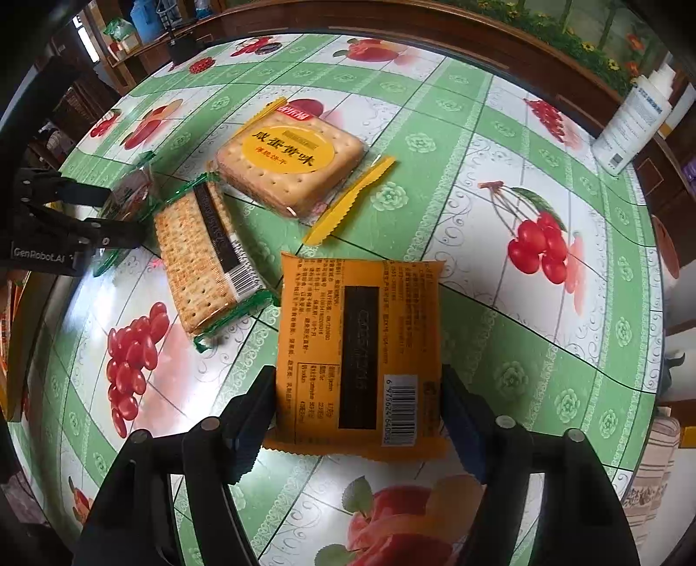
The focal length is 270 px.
If the orange snack pack at pixel <361, 344> were turned to face the green-edged rectangular cracker pack at pixel <201, 252>, would it be facing to the left or right in the photo? Answer: Left
After exchanging the two side halves of this picture, would the left half contain the green-edged rectangular cracker pack at pixel <201, 252>? Answer: No
With pixel rows counted downward from the top edge, which has the smaller row number, the green-edged rectangular cracker pack at pixel <201, 252> or the orange snack pack at pixel <361, 344>? Answer: The green-edged rectangular cracker pack
